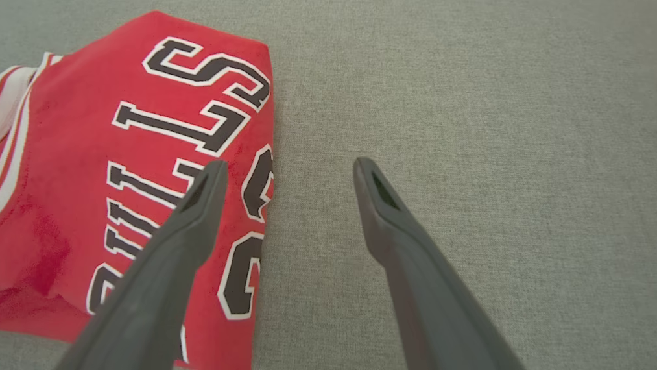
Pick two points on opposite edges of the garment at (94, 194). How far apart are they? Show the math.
Actual size ~ 17.2 cm
Edge pixels: (70, 340), (123, 26)
Apparent size = sqrt((123 - 70)**2 + (340 - 26)**2) = 318 px
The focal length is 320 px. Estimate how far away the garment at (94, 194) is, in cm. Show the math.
Depth = focal length * actual size / apparent size = 320 * 17.2 / 318 = 17.3 cm
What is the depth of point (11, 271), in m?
0.165
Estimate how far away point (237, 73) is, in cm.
16.2
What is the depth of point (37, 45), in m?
0.279
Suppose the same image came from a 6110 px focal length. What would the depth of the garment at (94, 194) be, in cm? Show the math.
Depth = focal length * actual size / apparent size = 6110 * 17.2 / 318 = 330.5 cm
